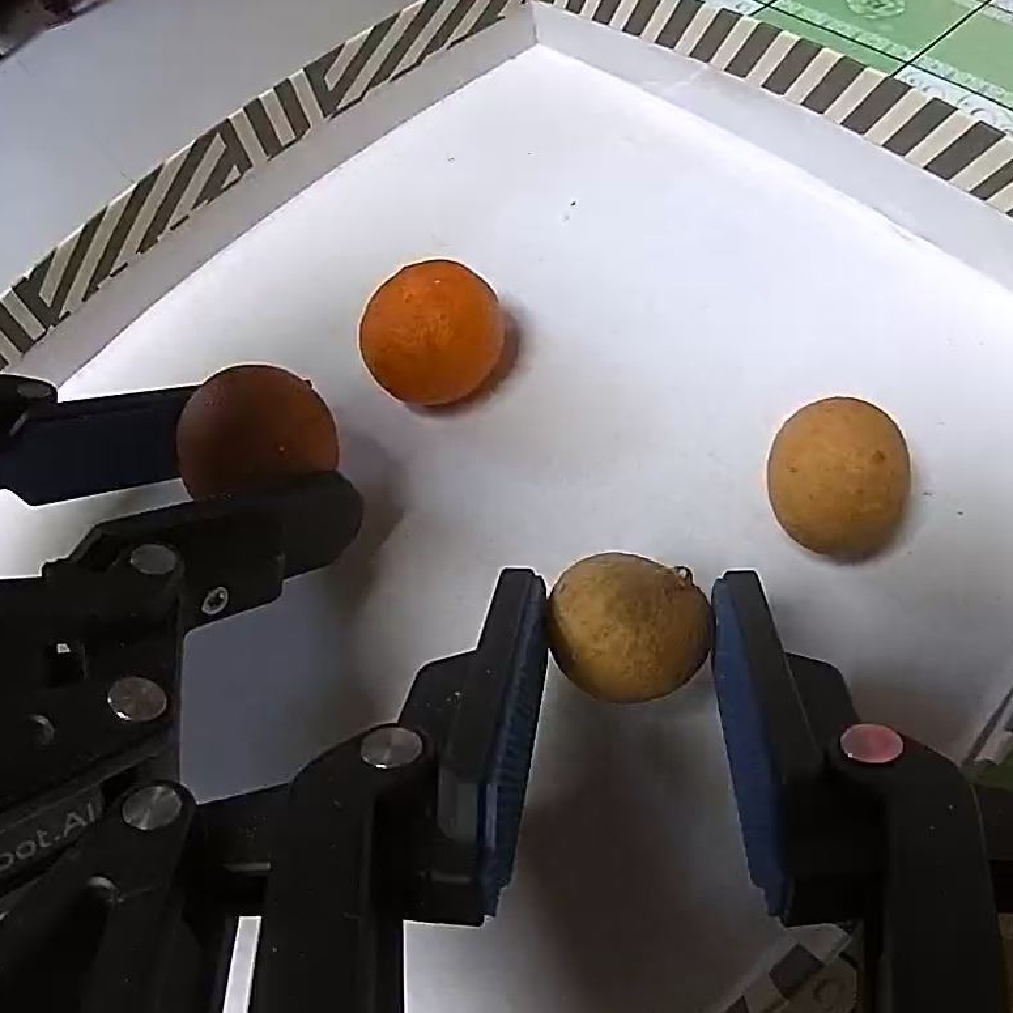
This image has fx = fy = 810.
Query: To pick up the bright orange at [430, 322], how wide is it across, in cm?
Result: 3.0 centimeters
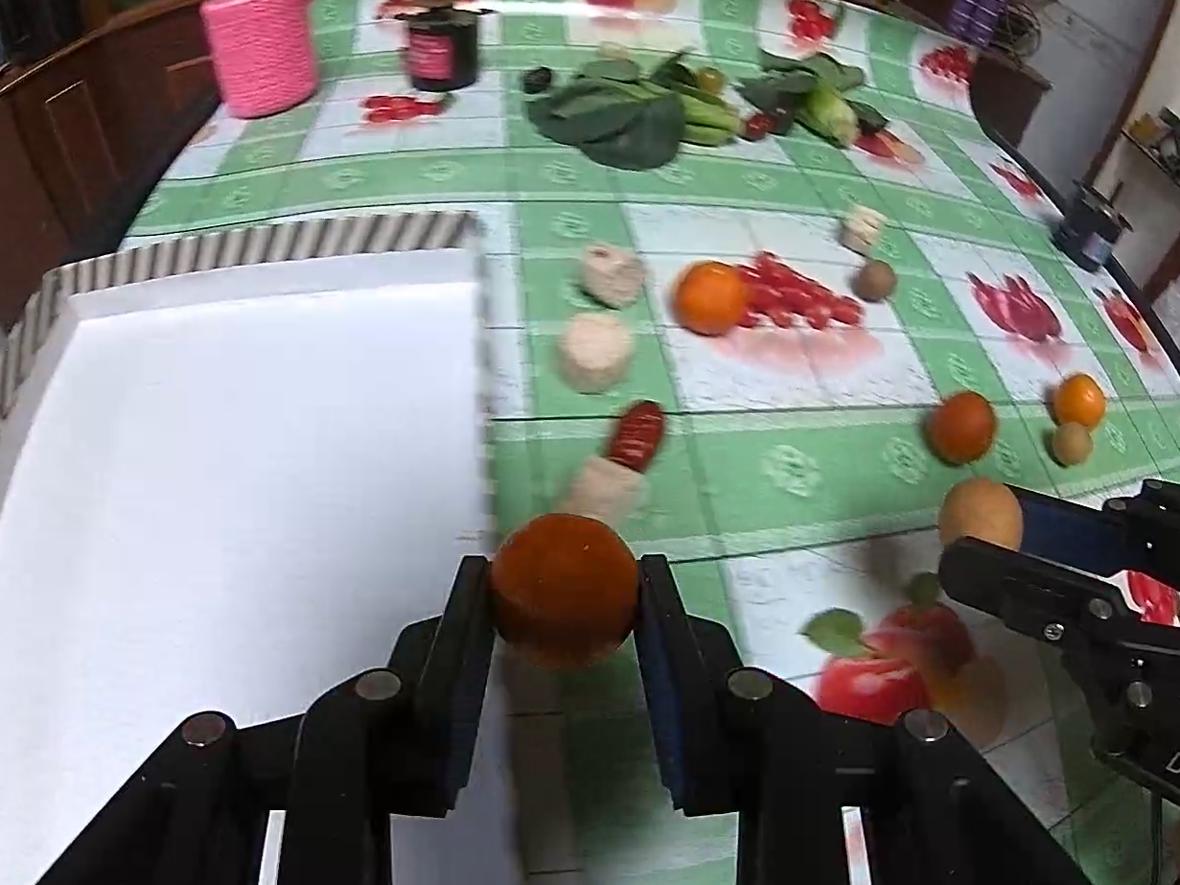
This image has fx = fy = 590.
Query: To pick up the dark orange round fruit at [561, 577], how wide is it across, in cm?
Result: 2.7 centimeters
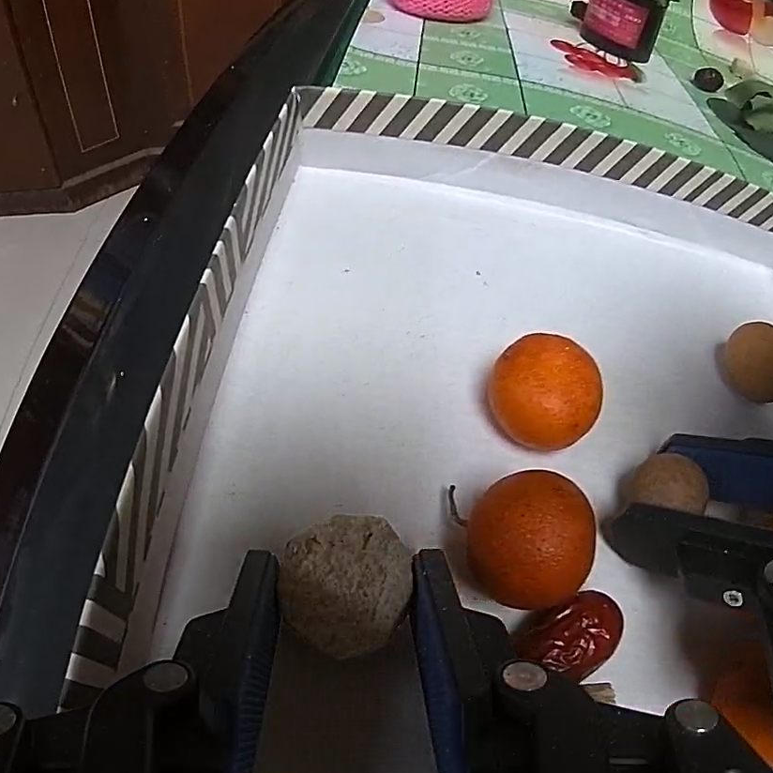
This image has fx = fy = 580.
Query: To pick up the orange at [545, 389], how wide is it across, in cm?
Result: 3.0 centimeters
